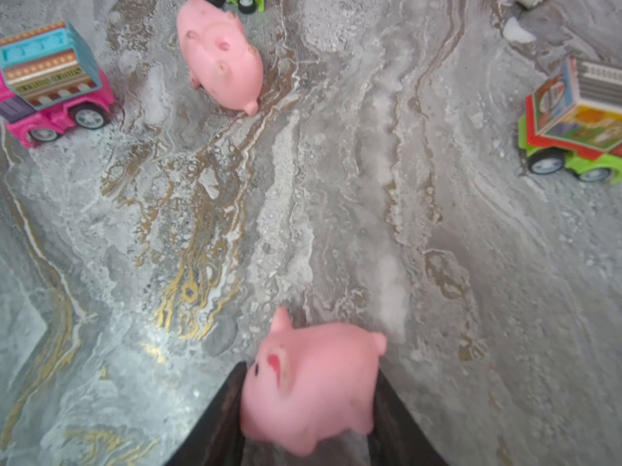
- Given the spot at pixel (512, 359) and the spot at pixel (331, 407), return the one closer to the camera.
- the spot at pixel (331, 407)
- Give me the range from the camera to the spot at pixel (100, 403).
- approx. 9.5 centimeters
- From the camera, how far is the spot at pixel (535, 308)?
- approx. 11.4 centimeters
- What's the camera's distance to the spot at pixel (356, 257)?
- approx. 11.7 centimeters
- How far does the spot at pixel (277, 65) lie from the point of view of this shot?
- approx. 15.0 centimeters
- What is the distance between the camera and the spot at pixel (443, 117)?
- approx. 14.4 centimeters
- Estimate the real-world distance between the spot at pixel (331, 407) and the spot at pixel (277, 65).
- approx. 15.8 centimeters
